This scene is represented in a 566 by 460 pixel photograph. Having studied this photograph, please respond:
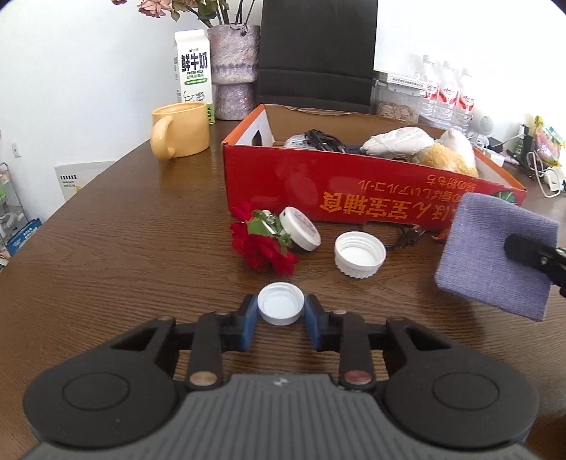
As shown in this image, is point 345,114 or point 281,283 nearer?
point 281,283

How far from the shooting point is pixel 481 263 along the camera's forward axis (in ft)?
0.497

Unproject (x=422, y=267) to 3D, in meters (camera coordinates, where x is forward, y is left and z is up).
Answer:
(0.206, -0.123, -0.027)

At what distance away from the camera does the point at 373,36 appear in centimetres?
41.7

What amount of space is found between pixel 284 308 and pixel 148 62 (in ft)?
2.671

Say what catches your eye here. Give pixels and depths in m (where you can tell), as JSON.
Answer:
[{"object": "larger white cap", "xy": [359, 248], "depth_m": 0.203}, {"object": "small white bottle cap", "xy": [280, 303], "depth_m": 0.161}, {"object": "round white disc", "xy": [300, 229], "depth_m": 0.197}, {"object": "black cord", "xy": [407, 235]}, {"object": "yellow mug", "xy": [180, 129], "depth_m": 0.361}, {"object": "box", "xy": [354, 191], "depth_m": 0.223}]

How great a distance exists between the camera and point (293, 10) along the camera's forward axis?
416 mm

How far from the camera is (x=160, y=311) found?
16.6cm

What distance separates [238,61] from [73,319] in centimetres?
56.7

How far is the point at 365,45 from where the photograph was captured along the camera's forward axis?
43.6cm

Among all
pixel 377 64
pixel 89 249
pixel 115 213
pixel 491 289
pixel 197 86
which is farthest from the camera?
pixel 377 64

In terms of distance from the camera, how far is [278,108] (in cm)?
39.0

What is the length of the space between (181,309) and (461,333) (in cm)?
20.3

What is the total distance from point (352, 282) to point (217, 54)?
0.560 metres

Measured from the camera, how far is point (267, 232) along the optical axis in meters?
0.175

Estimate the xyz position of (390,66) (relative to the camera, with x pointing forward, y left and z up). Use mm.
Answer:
(541, -283, 442)

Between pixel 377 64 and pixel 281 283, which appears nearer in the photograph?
pixel 281 283

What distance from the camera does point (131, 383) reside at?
51 millimetres
